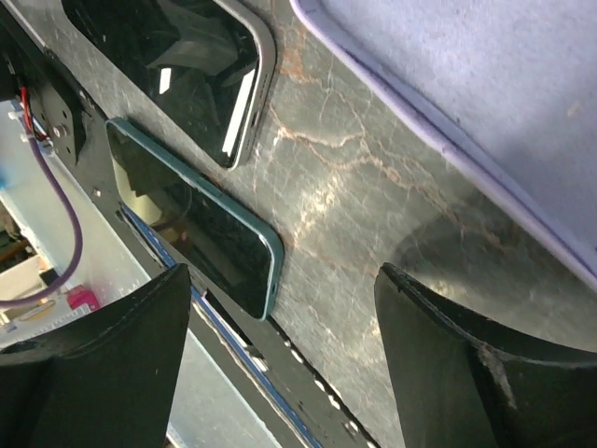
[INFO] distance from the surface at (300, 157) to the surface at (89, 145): 221mm.
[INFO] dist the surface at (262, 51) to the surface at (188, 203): 107mm.
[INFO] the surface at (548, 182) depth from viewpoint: 104mm.
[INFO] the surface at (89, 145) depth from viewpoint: 307mm.
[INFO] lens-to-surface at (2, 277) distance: 2895mm.
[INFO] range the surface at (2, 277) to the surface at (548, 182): 3612mm.
